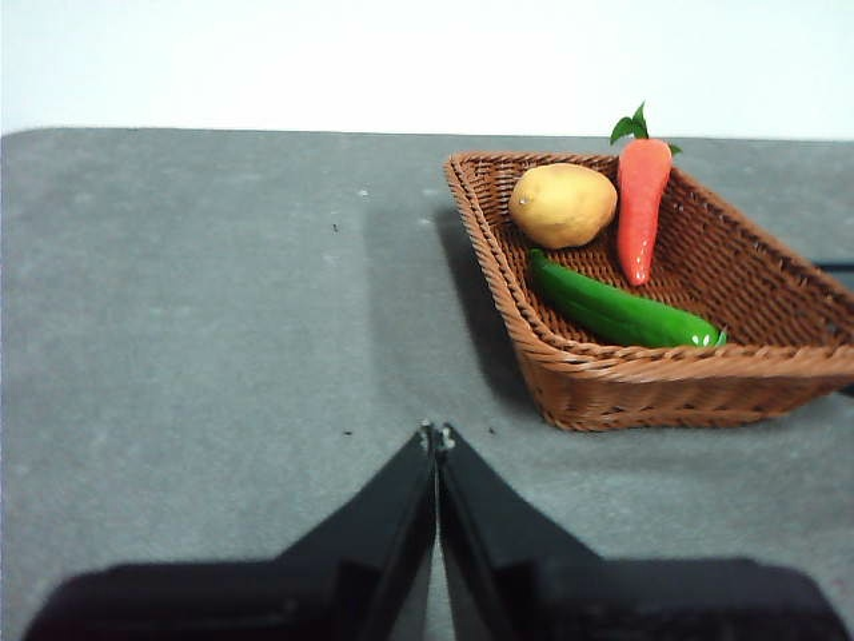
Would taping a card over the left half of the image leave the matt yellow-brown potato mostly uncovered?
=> Yes
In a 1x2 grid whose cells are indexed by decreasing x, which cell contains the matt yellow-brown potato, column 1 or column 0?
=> Column 0
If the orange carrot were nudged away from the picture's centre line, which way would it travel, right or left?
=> Right
